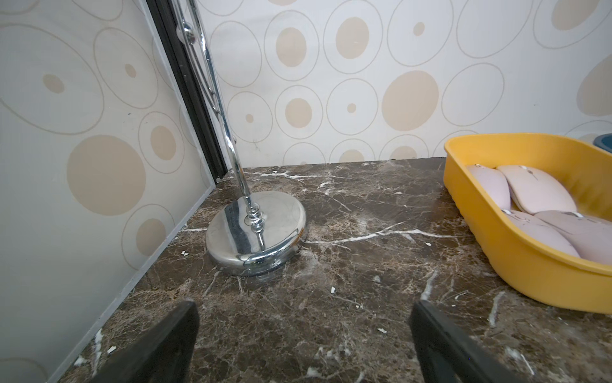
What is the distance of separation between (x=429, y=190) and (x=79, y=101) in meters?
0.506

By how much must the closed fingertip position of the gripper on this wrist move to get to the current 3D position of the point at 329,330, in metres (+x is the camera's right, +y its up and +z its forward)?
(0.024, -0.070, 0.102)

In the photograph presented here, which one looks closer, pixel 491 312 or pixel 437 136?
pixel 491 312

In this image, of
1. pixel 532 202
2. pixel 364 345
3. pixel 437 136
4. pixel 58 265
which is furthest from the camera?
pixel 437 136

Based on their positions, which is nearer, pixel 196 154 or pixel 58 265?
pixel 58 265

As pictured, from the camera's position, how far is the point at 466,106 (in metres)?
0.415

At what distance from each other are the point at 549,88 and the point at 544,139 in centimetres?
15.8

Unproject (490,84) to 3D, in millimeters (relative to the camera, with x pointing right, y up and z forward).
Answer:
(344, 184, 392)

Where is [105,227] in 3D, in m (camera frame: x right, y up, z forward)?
(-0.274, -0.047, 0.294)

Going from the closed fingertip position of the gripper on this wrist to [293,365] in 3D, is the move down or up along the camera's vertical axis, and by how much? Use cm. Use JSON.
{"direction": "down", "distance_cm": 8.6}

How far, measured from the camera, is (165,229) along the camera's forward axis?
0.393m

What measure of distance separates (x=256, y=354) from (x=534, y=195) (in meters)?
0.370

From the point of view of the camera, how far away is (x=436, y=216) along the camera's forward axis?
0.298 metres

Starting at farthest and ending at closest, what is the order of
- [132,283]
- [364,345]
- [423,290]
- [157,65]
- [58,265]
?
[157,65] > [132,283] > [58,265] > [423,290] > [364,345]

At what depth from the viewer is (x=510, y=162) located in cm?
33.4

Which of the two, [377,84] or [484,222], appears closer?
[484,222]

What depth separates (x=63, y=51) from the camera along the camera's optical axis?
0.837 feet

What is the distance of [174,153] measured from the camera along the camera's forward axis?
0.425 meters

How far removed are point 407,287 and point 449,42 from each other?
1.293ft

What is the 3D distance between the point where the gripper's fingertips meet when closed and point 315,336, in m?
0.124

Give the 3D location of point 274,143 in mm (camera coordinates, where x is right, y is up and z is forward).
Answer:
(-67, 106, 504)

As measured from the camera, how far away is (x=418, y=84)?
407mm

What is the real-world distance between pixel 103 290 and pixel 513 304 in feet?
1.548

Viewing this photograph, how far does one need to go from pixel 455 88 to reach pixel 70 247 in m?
0.635

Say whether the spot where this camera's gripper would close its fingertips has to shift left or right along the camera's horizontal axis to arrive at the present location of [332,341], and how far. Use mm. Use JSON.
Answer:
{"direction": "right", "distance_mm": 26}

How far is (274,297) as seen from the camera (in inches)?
9.05

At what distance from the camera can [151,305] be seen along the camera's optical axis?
241 mm
